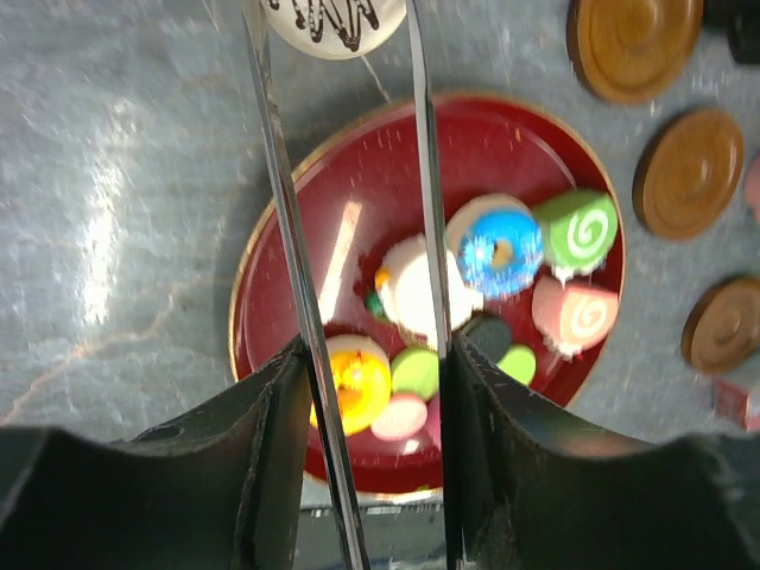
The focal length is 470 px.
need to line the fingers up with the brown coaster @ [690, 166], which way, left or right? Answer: Right!
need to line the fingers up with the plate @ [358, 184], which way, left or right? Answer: Left!
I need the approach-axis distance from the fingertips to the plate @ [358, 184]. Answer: 15.7 centimetres from the fingertips.
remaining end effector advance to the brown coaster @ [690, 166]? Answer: Still 23.9 centimetres.
